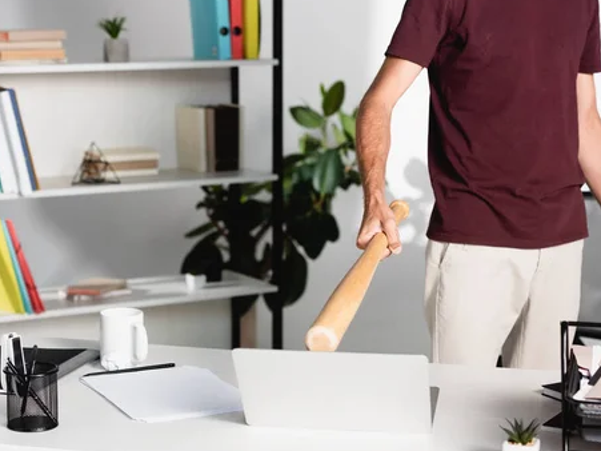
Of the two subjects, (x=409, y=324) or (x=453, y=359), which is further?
(x=409, y=324)

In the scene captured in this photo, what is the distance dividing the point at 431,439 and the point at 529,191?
2.72 feet

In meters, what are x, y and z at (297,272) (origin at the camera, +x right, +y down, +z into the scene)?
(-0.01, 0.18, 4.58)

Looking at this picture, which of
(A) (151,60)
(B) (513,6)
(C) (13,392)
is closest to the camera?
(C) (13,392)

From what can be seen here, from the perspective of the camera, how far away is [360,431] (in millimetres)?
1850

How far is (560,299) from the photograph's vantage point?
8.59 ft

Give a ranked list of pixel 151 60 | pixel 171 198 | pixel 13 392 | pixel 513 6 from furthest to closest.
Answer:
pixel 171 198 > pixel 151 60 > pixel 513 6 > pixel 13 392

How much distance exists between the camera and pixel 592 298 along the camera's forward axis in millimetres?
3679

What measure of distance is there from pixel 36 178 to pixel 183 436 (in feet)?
7.27

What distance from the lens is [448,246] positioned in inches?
101

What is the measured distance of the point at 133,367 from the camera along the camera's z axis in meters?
2.27

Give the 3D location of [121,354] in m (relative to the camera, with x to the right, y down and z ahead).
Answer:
(-0.34, 0.24, 2.28)

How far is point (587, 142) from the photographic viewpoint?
270 cm

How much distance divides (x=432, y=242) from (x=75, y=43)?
2.99m

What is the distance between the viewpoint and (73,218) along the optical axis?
5.20 metres

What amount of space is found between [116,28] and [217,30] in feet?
1.12

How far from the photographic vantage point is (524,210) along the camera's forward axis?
2525 millimetres

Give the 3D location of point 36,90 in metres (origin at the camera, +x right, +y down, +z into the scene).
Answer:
(-0.89, -0.46, 4.09)

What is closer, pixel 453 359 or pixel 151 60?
pixel 453 359

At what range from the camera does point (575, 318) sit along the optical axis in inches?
104

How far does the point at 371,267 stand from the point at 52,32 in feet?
7.70

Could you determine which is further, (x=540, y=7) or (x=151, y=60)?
(x=151, y=60)

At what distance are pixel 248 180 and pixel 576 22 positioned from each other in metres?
1.80
